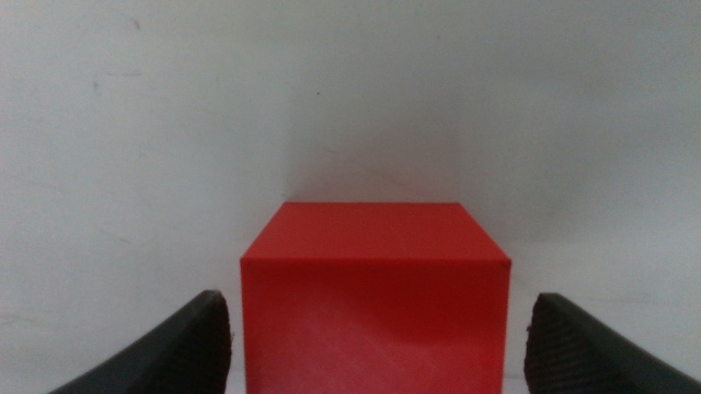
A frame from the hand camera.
Pixel (300, 139) and the red cube located at (376, 301) are 0.06 m apart.
The image puts the red cube located at (376, 301) at a depth of 0.10 m.
The Euclidean distance from pixel (633, 268) to pixel (69, 293) measures 0.18 m.
Seen from the camera, of pixel (69, 293) and pixel (171, 49) the further one is pixel (69, 293).
